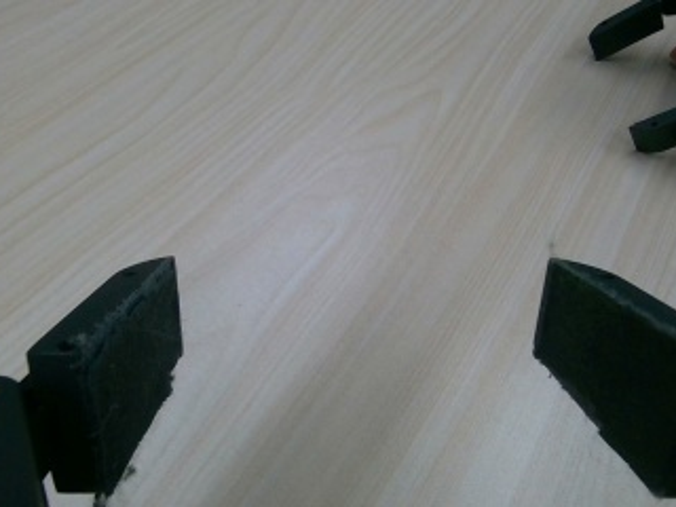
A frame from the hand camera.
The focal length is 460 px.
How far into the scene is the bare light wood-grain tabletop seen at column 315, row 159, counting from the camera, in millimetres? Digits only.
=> 254
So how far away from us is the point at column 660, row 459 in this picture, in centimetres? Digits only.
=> 7.0
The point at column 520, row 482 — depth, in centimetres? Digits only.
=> 18.0
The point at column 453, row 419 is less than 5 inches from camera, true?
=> nope
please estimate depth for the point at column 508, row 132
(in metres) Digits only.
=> 0.279
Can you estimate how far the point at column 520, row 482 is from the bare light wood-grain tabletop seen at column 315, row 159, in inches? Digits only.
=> 7.1
